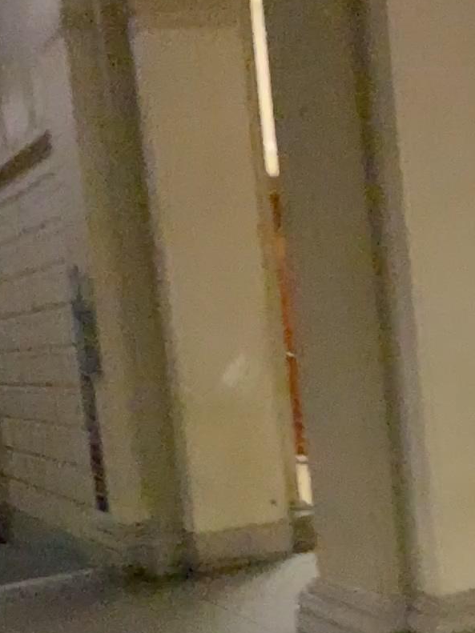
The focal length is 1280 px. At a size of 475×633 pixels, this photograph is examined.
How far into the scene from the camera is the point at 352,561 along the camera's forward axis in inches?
193

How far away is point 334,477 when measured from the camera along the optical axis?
4934 mm

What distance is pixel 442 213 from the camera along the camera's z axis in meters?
4.78

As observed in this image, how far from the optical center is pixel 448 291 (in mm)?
4776

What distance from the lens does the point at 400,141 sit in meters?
4.77

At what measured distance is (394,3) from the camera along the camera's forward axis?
4.80 meters

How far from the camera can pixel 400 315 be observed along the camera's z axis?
4734 millimetres

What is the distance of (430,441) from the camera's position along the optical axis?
4.73 metres
